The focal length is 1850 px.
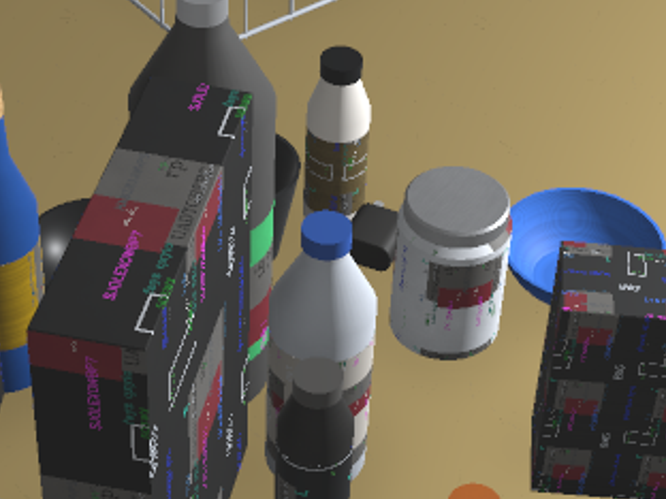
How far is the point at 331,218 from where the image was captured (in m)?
1.090

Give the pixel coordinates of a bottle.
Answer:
(336, 135)

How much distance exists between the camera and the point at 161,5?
154.5 cm

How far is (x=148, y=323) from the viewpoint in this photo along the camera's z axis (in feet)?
2.907

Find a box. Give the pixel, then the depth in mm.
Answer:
(144, 380), 887 mm

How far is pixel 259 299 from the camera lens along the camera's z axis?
1.194 metres

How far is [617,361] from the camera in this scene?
43.78 inches

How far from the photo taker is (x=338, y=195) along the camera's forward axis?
135.5 cm

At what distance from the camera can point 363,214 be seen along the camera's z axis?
53.51 inches

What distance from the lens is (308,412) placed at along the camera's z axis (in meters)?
1.087
